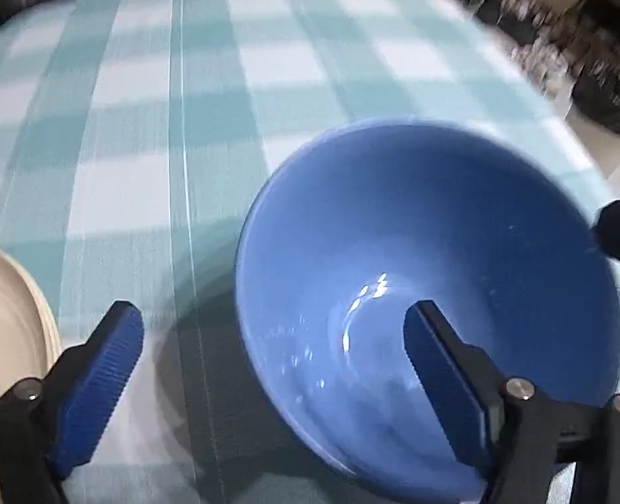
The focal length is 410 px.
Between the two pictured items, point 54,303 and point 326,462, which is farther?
point 54,303

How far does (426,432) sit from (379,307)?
0.069 meters

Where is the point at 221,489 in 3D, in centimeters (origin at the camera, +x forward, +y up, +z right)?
(18.0, -12.5, -4.2)

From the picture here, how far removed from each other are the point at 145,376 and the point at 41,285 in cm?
9.6

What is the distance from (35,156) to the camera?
0.277 meters

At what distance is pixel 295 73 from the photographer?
364mm

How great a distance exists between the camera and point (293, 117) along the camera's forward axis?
1.079 feet

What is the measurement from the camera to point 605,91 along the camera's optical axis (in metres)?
0.757

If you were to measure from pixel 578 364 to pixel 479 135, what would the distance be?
12.3 cm

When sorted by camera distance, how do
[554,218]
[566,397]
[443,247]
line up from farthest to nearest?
[443,247] > [554,218] > [566,397]

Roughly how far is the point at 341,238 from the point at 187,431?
0.423ft

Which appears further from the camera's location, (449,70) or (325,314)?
(449,70)

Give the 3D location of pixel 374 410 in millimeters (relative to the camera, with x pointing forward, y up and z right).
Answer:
(174, -73, 30)

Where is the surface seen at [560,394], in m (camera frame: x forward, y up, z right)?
(0.155, -0.069, 0.117)

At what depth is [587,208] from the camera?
1.021 feet

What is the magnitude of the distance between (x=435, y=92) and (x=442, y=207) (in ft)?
0.735

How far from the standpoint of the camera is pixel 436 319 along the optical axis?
0.360 feet

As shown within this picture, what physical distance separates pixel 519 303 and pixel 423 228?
0.067 meters

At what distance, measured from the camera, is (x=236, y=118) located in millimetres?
321

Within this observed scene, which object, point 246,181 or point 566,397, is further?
point 246,181

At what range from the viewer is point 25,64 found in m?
0.346

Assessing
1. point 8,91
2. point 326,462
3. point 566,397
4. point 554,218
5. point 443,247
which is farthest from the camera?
point 8,91

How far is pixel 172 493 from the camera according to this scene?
0.175 meters
